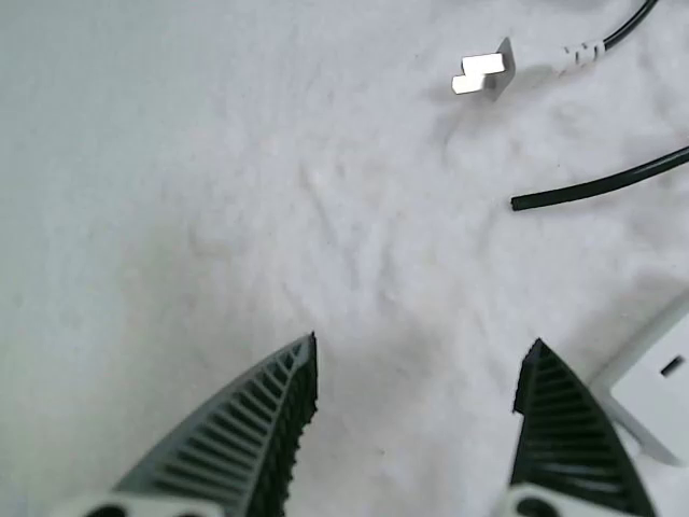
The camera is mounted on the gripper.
> Compare the depth of the loose plug seen at (484, 73) and point (310, 351); which is closer to the camera?
Point (310, 351).
> Compare the depth of point (56, 203) and point (409, 234); which is closer to the camera?
Point (409, 234).
> Compare the depth of point (634, 441) and point (554, 107); which is closer to the camera?
Point (634, 441).
> How far is point (615, 71) from where the picture was taken?
156 mm.
